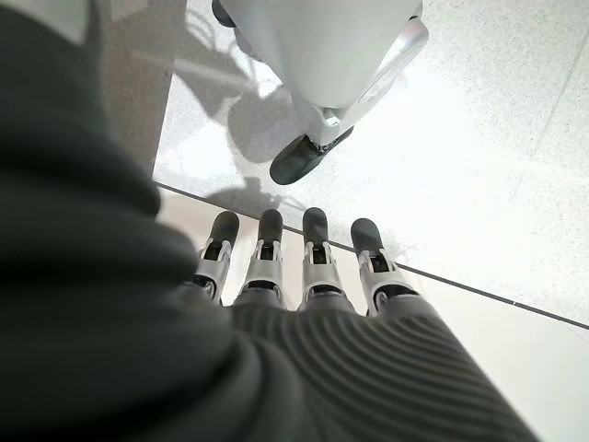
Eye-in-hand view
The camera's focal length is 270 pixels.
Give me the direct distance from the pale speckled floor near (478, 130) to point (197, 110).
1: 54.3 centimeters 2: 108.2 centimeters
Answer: 1
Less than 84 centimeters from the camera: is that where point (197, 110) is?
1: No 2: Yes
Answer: 2
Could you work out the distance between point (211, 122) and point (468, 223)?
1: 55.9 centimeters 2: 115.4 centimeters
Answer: 1
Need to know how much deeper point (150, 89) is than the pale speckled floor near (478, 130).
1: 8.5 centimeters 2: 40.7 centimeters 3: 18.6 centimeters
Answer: 1
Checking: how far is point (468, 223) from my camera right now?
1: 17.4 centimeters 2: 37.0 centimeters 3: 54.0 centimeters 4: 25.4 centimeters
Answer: 3
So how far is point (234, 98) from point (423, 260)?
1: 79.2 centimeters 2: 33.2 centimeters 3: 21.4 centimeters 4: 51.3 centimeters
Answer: 4
